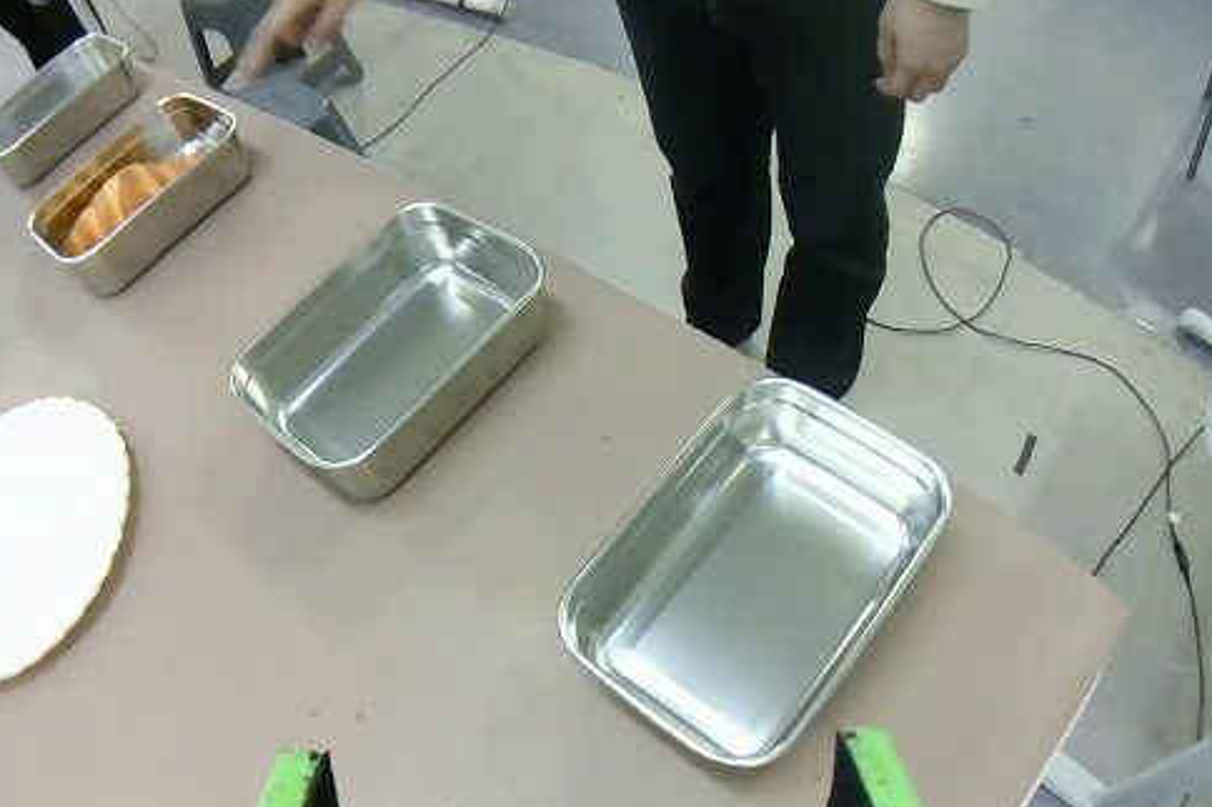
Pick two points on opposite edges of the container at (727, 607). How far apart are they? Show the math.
Physical size ≈ 13.0 cm
Edge pixels: (649, 491), (866, 645)
Size in the image = √((866 − 649)² + (645 − 491)²) = 266 px
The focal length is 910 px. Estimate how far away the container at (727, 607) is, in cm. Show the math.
Depth = focal length × physical size ÷ size in the image = 910 × 13.0 ÷ 266 = 44.5 cm
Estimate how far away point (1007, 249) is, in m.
1.619
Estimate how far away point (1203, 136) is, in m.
1.532
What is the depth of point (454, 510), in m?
0.524
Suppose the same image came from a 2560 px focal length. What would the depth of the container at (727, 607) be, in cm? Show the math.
Depth = focal length × physical size ÷ size in the image = 2560 × 13.0 ÷ 266 = 125.1 cm
